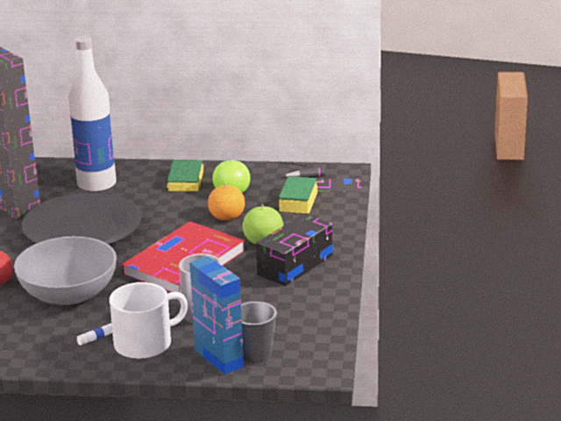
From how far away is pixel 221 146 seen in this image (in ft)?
10.338

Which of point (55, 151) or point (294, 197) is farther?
point (55, 151)

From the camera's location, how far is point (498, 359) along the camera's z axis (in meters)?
3.602

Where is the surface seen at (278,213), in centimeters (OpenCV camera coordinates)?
(-0.4, 0.6, 259.8)

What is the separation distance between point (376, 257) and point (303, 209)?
578 mm

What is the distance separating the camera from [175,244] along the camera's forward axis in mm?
2578

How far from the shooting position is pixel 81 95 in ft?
8.948

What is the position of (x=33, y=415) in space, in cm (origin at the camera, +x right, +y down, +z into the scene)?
(-58.9, 48.9, 344.2)

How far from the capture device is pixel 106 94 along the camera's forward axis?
2.754 meters

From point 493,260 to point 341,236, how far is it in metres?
1.487

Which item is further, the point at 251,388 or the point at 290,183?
the point at 290,183

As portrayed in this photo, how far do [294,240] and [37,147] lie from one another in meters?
0.924

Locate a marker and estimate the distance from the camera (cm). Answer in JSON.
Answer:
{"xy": [308, 173], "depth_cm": 283.0}

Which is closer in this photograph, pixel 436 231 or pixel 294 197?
pixel 294 197

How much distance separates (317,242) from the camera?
251.8cm

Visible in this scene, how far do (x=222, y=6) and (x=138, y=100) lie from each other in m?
0.289

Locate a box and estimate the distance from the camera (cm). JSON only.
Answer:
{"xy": [216, 314], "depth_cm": 221.1}

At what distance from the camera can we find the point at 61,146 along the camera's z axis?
125.44 inches

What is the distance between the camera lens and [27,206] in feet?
8.924
